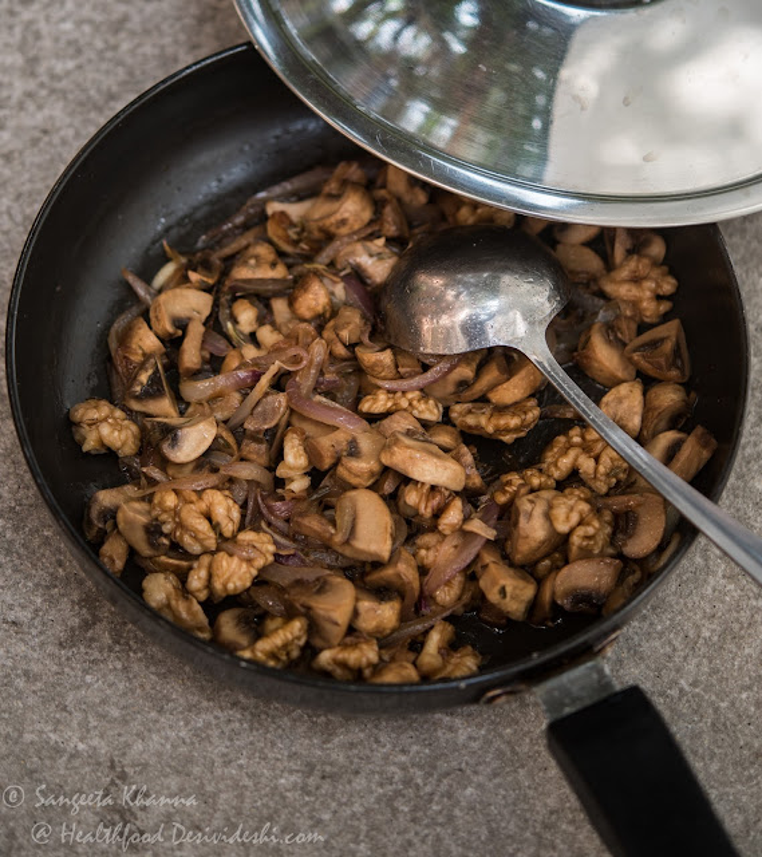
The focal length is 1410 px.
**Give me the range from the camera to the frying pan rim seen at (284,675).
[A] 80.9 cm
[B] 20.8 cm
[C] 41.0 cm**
C

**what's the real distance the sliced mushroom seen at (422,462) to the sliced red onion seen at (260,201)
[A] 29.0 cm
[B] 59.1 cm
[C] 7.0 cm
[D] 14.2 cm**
D

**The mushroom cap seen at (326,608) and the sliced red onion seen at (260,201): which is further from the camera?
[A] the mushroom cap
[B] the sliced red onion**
B

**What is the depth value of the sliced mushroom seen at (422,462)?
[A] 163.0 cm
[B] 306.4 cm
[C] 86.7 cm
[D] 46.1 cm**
D

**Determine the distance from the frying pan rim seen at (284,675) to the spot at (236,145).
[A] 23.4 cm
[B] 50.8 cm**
A

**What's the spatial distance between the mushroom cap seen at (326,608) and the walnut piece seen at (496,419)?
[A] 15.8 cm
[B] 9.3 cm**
B

